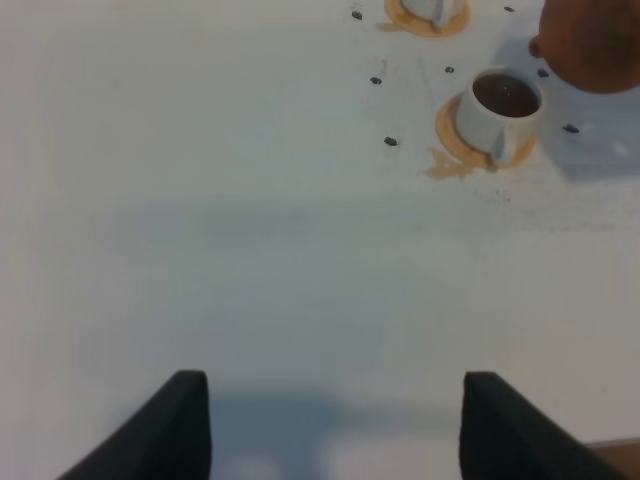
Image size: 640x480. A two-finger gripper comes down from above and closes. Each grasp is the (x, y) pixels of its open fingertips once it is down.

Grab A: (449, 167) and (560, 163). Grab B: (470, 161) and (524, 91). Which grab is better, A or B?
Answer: B

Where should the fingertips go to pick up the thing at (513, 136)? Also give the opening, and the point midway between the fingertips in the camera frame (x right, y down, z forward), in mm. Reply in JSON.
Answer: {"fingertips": [[434, 123], [552, 123]], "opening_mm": 88, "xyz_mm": [123, -88, 445]}

